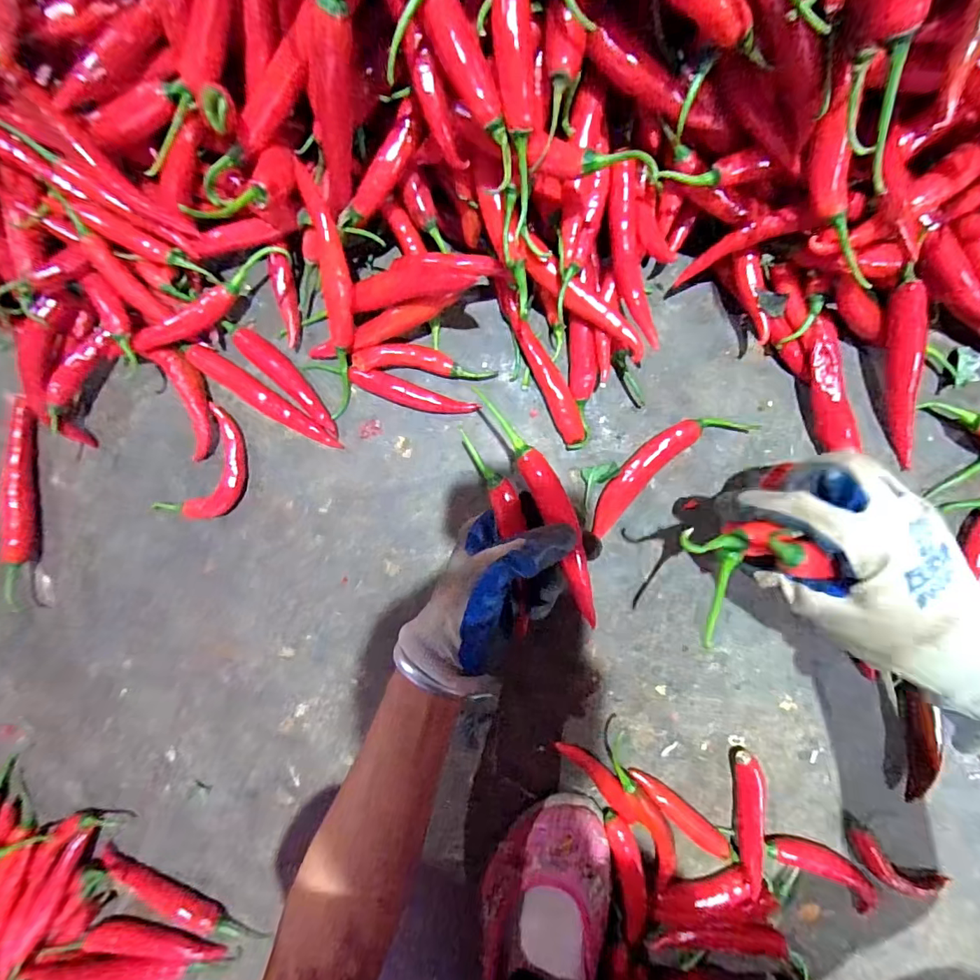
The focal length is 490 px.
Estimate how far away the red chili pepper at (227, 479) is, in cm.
39.5
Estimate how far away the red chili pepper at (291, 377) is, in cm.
38.0
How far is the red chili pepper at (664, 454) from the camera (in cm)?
36.2
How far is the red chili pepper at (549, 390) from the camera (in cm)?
36.1
